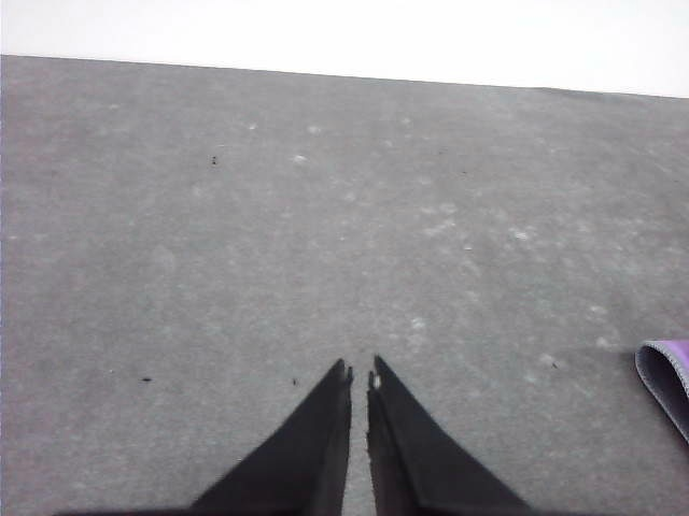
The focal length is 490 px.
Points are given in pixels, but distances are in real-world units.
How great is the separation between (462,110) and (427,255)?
13.50 inches

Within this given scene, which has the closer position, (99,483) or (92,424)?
(99,483)

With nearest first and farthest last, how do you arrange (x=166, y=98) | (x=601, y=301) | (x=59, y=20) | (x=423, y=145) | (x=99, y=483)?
(x=99, y=483), (x=601, y=301), (x=423, y=145), (x=166, y=98), (x=59, y=20)

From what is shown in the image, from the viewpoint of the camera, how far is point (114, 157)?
432 mm

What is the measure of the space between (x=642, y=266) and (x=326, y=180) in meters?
0.27

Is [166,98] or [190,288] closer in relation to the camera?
[190,288]

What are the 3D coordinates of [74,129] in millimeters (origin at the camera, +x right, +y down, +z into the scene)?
(-271, -122, 470)

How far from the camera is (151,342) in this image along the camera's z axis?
267 mm

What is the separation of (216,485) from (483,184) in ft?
1.41

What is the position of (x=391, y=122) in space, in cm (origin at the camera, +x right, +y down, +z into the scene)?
(3.9, -15.9, 57.6)

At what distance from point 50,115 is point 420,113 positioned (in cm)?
40.4

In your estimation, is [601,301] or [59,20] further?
[59,20]

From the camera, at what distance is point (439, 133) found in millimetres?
559

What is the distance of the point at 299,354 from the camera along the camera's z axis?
0.27 meters

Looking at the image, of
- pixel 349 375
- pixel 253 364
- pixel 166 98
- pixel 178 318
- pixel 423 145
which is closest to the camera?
pixel 349 375

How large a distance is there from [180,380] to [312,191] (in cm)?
21.6

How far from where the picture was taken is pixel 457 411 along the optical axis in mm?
251

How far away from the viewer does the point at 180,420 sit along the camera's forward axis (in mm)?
230

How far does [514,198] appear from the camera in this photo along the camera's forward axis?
1.474ft

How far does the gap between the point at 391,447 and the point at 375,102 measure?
589 millimetres

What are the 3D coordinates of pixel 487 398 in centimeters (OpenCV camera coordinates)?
(6.8, 7.5, 26.0)

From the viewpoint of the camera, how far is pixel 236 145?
48.0cm

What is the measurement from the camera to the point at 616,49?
28.41 inches
